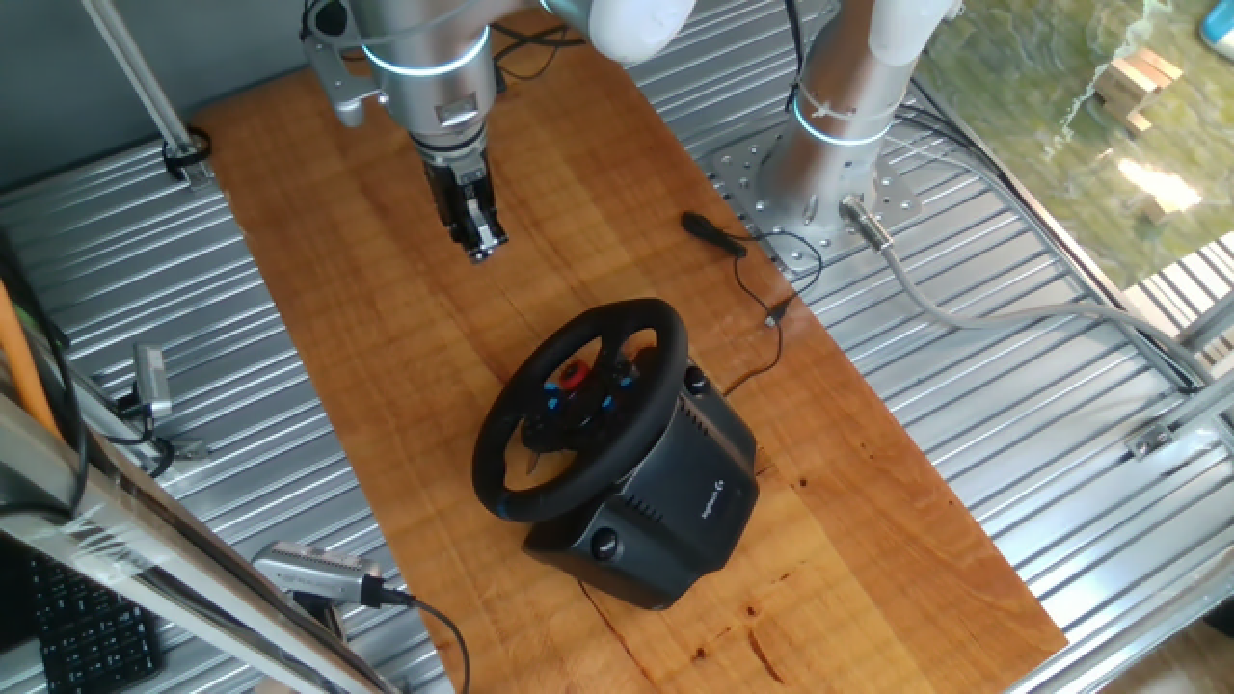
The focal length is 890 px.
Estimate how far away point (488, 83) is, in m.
0.74
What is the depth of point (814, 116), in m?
1.07
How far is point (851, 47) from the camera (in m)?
0.97
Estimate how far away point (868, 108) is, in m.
1.03
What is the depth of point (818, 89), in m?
1.04
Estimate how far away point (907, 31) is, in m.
0.92
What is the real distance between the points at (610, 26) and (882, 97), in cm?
50.7
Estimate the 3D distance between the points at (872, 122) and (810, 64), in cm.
10.0
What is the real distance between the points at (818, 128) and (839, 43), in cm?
12.3
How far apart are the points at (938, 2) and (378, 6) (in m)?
0.58
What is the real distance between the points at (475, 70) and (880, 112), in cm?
54.0
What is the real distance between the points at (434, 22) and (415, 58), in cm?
3.7
